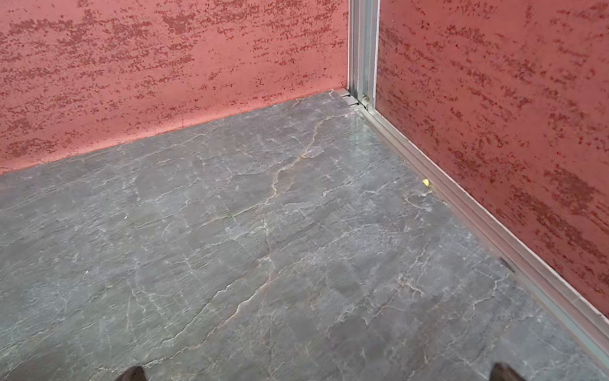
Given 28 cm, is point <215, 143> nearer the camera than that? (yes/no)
No
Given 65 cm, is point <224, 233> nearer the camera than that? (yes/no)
Yes
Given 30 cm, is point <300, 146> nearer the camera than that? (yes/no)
No
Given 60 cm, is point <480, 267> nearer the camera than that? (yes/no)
Yes
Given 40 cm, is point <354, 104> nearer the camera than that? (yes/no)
No
